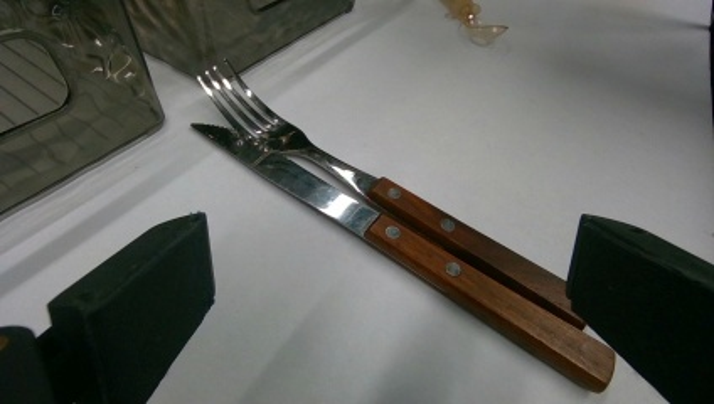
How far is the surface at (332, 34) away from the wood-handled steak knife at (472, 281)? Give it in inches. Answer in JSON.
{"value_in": 8.0}
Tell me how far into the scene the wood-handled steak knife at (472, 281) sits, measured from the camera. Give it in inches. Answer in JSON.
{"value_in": 5.4}
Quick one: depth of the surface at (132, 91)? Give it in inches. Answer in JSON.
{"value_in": 6.4}
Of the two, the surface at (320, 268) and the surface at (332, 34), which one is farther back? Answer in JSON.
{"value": "surface at (332, 34)"}
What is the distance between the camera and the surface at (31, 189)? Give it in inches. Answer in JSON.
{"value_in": 5.8}
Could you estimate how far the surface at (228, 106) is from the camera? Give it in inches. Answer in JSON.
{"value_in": 7.7}
